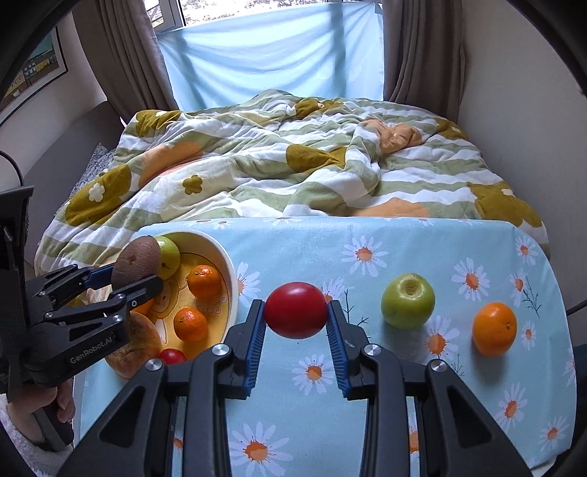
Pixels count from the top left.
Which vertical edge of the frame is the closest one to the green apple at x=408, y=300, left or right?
right
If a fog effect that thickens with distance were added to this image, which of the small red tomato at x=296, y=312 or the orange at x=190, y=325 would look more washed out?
the orange
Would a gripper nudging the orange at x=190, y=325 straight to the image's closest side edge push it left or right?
left
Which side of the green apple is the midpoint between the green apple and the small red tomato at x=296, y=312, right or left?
left
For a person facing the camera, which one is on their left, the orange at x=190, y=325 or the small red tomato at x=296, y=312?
the small red tomato
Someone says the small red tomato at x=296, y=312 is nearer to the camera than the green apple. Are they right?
yes
